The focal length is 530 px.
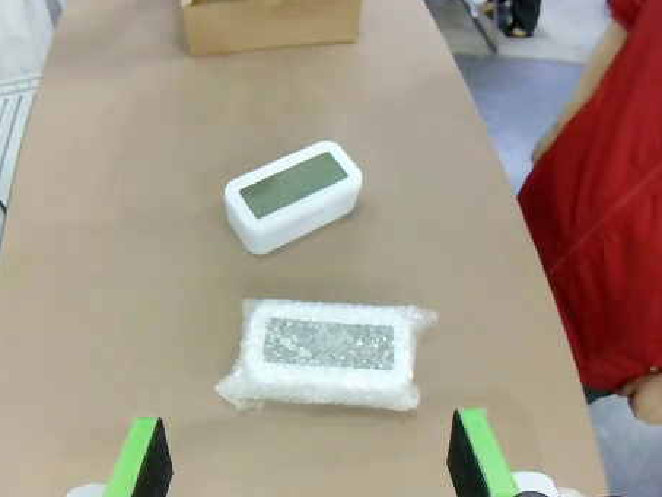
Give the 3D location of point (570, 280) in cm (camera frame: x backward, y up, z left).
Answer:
(-66.5, -4.0, -32.2)

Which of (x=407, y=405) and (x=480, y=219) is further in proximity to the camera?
(x=480, y=219)

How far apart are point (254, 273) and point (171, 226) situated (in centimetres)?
10.7

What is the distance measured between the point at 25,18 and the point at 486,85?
1832 mm

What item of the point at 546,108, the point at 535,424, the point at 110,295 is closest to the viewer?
the point at 535,424

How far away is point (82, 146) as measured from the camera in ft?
1.963

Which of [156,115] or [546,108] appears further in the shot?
[546,108]

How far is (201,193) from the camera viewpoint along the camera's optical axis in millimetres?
573

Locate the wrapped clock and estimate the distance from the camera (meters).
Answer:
(327, 353), 0.432 meters

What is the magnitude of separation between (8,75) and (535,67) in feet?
7.376

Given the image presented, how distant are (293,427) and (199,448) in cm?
8.6

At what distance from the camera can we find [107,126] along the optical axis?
61.7cm

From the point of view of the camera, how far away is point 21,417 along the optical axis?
0.423 meters

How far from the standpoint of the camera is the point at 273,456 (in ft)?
1.422

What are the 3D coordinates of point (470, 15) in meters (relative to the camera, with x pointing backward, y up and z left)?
(-2.372, 1.139, -0.686)

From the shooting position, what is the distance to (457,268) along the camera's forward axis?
55.0 centimetres

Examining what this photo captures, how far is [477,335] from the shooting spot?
511 mm

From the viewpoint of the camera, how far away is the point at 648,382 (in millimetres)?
612

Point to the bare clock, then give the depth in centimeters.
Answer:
(290, 194), 52.5 centimeters
